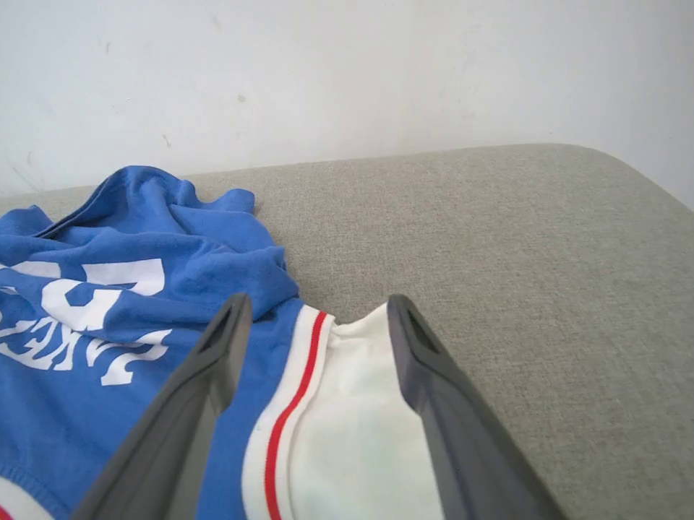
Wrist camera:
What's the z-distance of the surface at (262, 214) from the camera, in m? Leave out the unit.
0.313

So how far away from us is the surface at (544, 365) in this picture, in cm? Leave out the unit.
19.9

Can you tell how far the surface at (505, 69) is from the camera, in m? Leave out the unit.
0.462

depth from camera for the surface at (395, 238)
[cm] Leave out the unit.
28.1

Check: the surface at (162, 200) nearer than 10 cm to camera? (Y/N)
N

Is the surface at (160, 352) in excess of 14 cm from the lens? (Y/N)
Y

